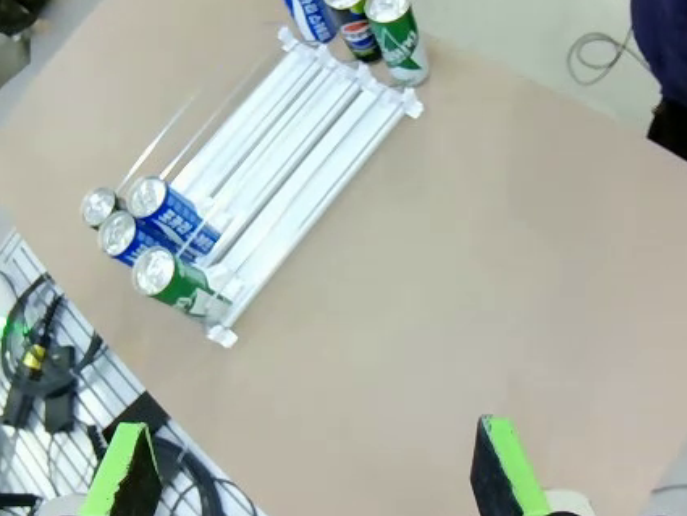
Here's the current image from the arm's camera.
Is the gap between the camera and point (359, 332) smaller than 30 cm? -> no
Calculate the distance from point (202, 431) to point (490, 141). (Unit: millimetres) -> approx. 483 mm
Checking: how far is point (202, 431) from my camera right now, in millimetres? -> approx. 664 mm
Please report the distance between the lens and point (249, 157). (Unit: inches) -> approx. 30.0 in
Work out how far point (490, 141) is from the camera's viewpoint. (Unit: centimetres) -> approx. 67.5 cm
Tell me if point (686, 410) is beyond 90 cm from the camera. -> no
